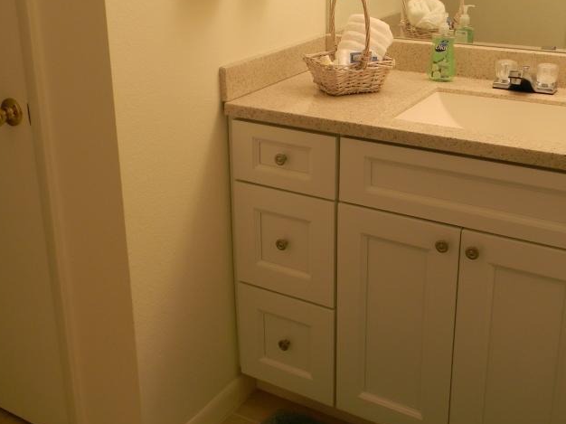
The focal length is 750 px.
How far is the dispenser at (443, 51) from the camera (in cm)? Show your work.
Endpoints: (444, 23), (444, 81)
Physical size ≈ 15.9 cm
Size in pixels = 81 - 23 = 58 px
Distance from the camera = focal length × physical size / size in pixels = 750 × 15.9 / 58 = 205.6 cm
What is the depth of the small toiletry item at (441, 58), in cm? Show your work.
Endpoints: (441, 29), (441, 82)
Physical size ≈ 14.3 cm
Size in pixels = 82 - 29 = 53 px
Distance from the camera = focal length × physical size / size in pixels = 750 × 14.3 / 53 = 202.4 cm
